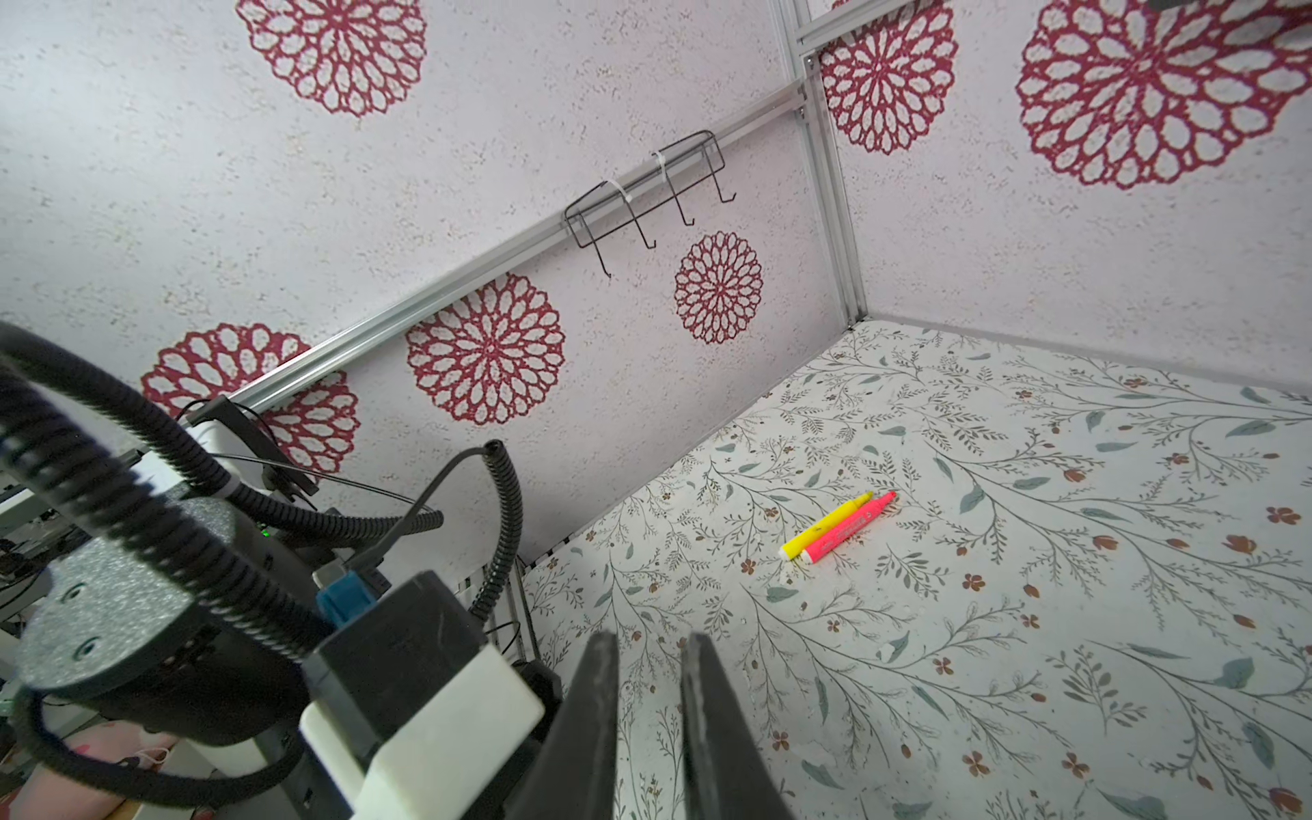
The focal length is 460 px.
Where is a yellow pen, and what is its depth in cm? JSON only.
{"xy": [823, 526], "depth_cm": 49.3}
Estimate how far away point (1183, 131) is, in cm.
41.6
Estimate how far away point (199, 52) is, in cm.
44.6
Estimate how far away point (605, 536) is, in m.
0.650
